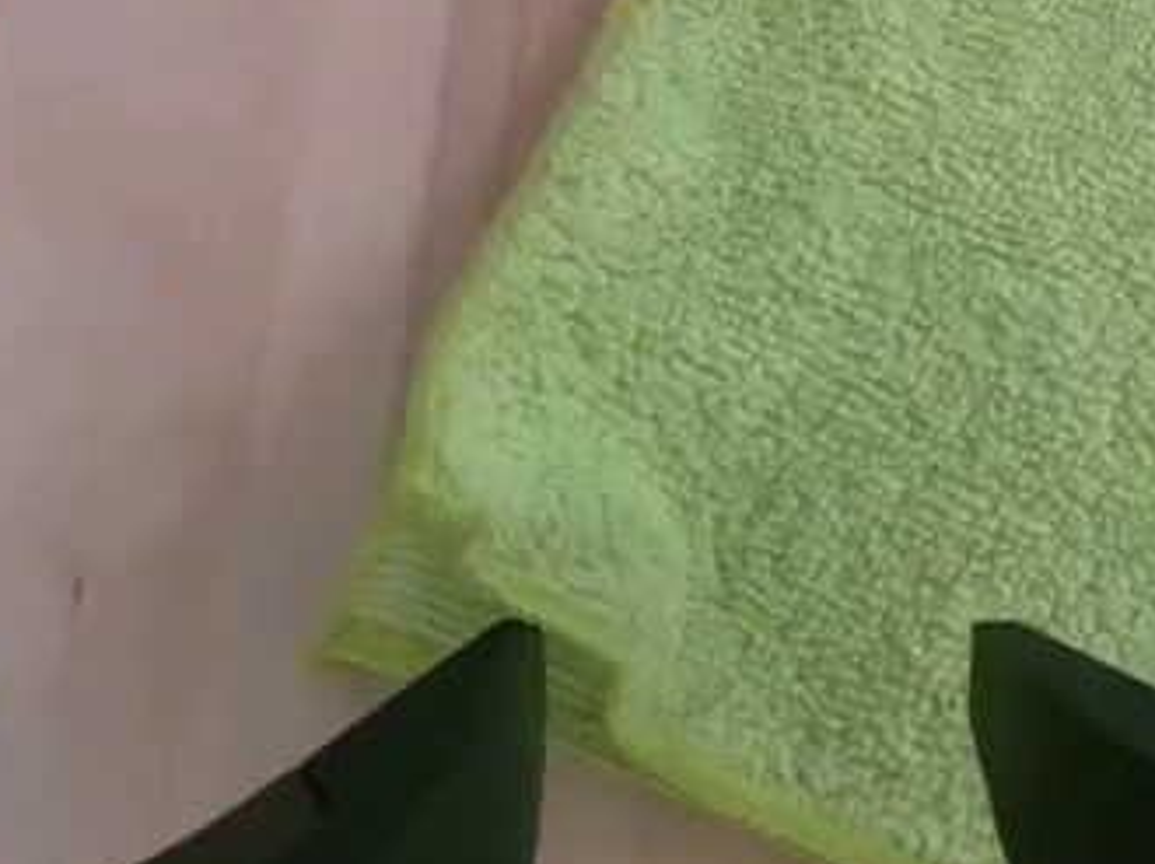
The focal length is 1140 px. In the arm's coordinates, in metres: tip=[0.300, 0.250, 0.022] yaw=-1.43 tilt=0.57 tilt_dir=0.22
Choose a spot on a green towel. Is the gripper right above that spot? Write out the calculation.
Green towel: at (1111, 274)
Spot straight below the gripper: (780, 674)
Gap right in the picture: about 0.044 m
Gap up in the picture: about 0.050 m
Picture right, in the arm's axes = (cos(yaw), sin(yaw)) = (cos(-1.43), sin(-1.43)) = (0.140, -0.990)
Picture up, in the arm's axes = (-sin(yaw), cos(yaw)) = (0.990, 0.140)
Move = gap right * picture right + gap up * picture up = 0.044 * (0.140, -0.990) + 0.050 * (0.990, 0.140) = (0.056, -0.037) m
Target = tip + move = (0.300, 0.250) + (0.056, -0.037) = (0.356, 0.213) m
Distance to move = sqrt(0.056^2 + (-0.037)^2) = 0.067 m
Lined up (within 0.02 m)? 0.067 >= 0.02, so no
